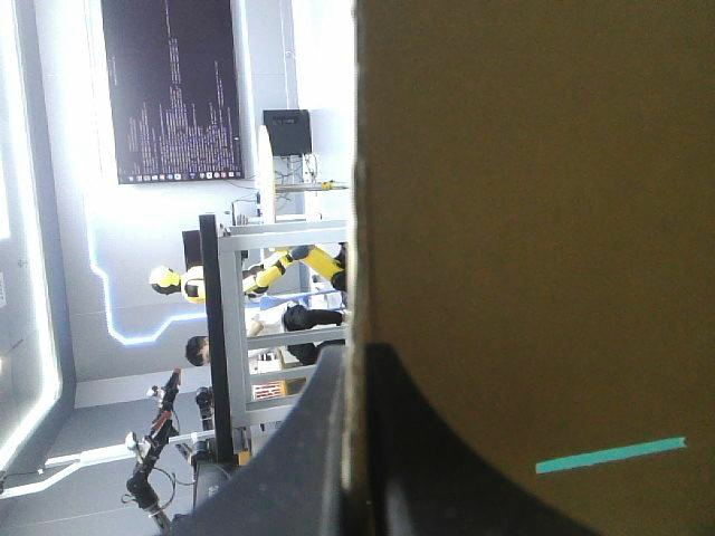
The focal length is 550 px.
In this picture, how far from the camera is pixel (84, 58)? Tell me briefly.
It's about 488 cm away.
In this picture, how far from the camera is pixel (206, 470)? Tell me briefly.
It's about 195 cm away.
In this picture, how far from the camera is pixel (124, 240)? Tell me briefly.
It's about 521 cm away.
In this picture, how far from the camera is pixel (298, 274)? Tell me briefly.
It's about 541 cm away.
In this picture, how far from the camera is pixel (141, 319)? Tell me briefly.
It's about 538 cm away.
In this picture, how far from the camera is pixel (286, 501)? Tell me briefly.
It's about 6 cm away.
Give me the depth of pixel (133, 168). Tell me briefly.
Depth: 513 cm.
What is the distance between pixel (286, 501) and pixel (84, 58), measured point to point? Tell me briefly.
approx 559 cm
